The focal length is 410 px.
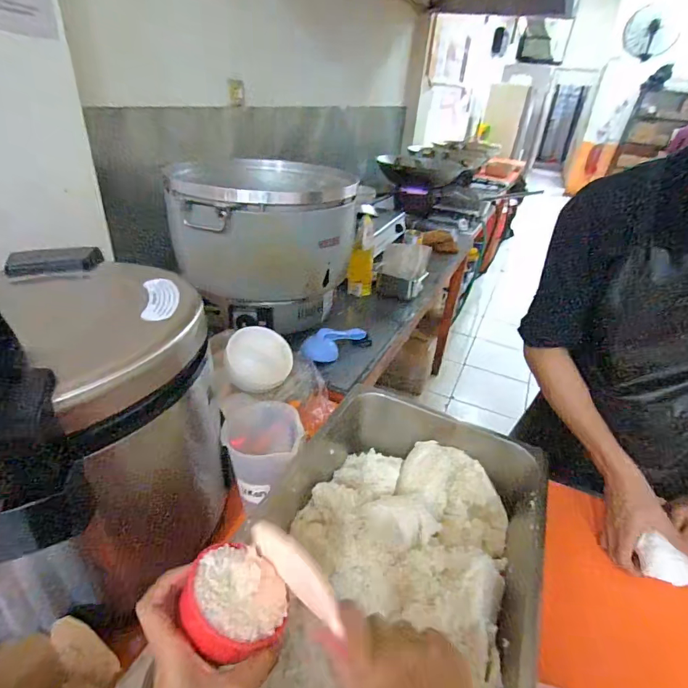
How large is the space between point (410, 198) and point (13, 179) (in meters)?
1.808

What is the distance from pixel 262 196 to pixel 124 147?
42.5 cm

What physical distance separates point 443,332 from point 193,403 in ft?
6.500

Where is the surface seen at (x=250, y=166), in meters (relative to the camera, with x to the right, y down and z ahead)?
(-0.265, -0.503, 1.172)

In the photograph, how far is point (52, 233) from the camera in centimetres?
89.5

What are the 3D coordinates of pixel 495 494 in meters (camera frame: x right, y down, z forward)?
(0.240, 0.240, 0.656)

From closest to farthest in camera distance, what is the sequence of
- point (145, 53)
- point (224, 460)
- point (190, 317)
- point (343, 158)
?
point (190, 317), point (224, 460), point (145, 53), point (343, 158)

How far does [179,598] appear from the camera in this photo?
32.9 cm

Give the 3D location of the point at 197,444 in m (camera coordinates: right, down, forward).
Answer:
(-0.196, 0.134, 0.554)

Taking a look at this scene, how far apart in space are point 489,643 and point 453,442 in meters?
0.295

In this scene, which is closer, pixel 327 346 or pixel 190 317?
pixel 190 317

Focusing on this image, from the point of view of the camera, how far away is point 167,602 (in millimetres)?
325

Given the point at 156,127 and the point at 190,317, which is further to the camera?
the point at 156,127

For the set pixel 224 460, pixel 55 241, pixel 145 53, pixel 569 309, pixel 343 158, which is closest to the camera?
pixel 224 460

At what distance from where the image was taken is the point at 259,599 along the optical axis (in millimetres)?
343

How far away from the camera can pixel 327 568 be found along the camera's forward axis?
22.05 inches

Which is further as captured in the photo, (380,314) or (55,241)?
(380,314)

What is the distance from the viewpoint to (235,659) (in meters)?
0.305

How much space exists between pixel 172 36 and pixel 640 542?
1.652 metres

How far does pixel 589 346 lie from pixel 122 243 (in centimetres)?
110.6

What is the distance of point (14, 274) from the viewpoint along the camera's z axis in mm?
547

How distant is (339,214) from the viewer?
3.158ft

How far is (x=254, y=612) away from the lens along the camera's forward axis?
332mm
